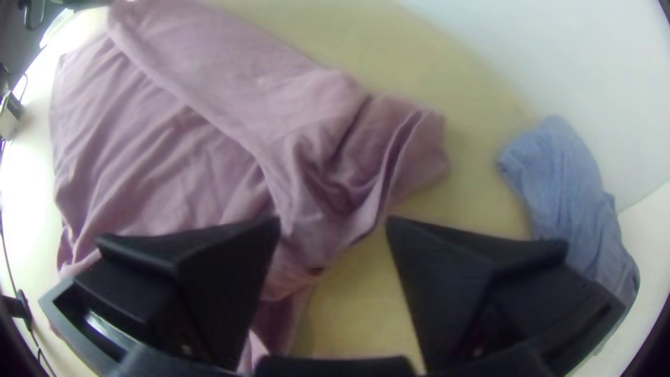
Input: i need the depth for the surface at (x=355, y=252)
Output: about 6.2 inches
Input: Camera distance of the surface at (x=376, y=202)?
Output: about 5.3 inches
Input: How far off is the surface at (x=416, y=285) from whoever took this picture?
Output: about 2.9 inches
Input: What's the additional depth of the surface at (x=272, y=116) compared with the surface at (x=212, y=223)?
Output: about 1.5 inches
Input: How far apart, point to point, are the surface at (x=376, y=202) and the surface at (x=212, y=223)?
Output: about 4.4 inches
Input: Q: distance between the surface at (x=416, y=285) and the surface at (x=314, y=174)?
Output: about 3.4 inches
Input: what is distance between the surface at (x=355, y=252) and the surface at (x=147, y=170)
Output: about 6.9 inches
